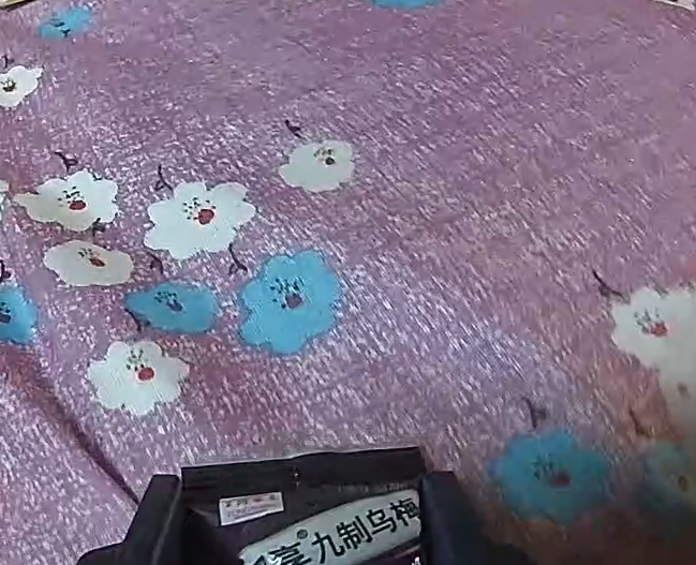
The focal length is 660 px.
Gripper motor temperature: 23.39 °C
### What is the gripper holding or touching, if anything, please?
A dark packet with Chinese writing on a pale label is between the gripper's jaws.

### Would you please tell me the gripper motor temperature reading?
The gripper motor temperature is 23.39 °C.

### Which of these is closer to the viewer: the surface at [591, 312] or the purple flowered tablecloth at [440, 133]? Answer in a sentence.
Of the purple flowered tablecloth at [440, 133] and the surface at [591, 312], the one nearer the lens is the surface at [591, 312].

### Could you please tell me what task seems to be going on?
The robot or hand-held gripper seems to be picking up or moving a packaged item.

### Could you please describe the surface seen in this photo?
It is a pinkish-purple fabric with white and blue flowers printed on it.

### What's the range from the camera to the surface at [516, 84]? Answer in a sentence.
The z-distance from the camera to the surface at [516, 84] is 0.198 meters.

